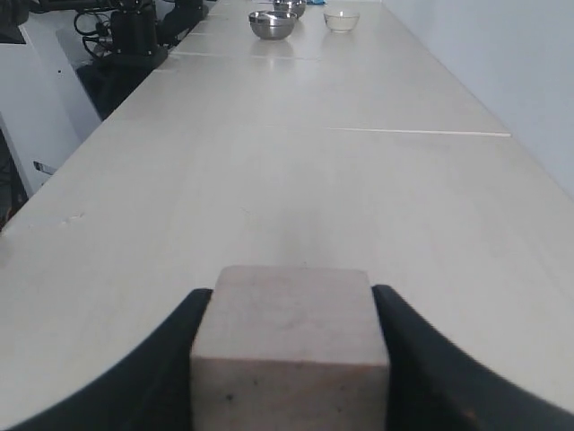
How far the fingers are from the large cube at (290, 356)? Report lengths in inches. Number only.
1.5

